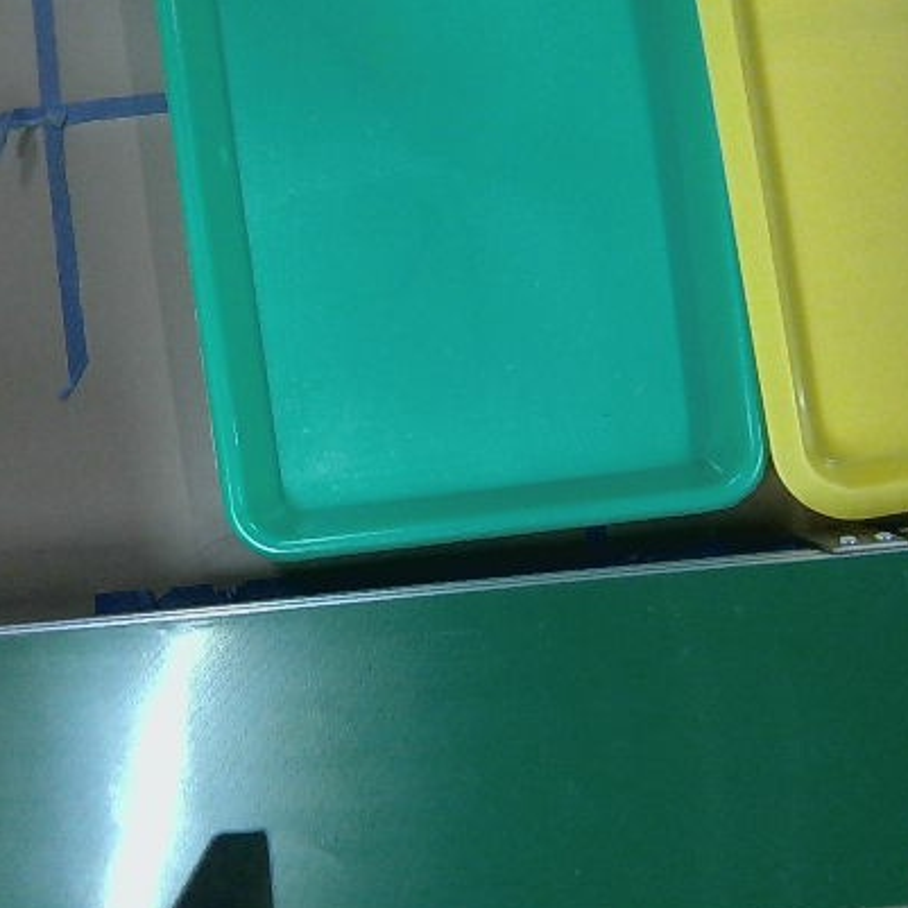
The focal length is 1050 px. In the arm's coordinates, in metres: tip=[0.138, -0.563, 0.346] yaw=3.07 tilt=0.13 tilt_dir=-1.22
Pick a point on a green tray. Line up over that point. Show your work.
Green tray: pixel (465, 266)
Going straight down, the gripper lands at: (576, 612)
Offset right in the image: about -0.048 m
Offset up in the image: about 0.157 m
Image right, in the arm's axes = (cos(yaw), sin(yaw)) = (cos(3.07), sin(3.07)) = (-0.997, 0.072)
Image up, in the arm's axes = (-sin(yaw), cos(yaw)) = (-0.072, -0.997)
Move = offset right * image right + offset up * image up = -0.048 * (-0.997, 0.072) + 0.157 * (-0.072, -0.997) = (0.037, -0.160) m
Target = tip + move = (0.138, -0.563) + (0.037, -0.160) = (0.175, -0.723) m
Distance to move = sqrt(0.037^2 + (-0.160)^2) = 0.164 m
Already lined up (within 0.02 m)? 0.164 >= 0.02, so no
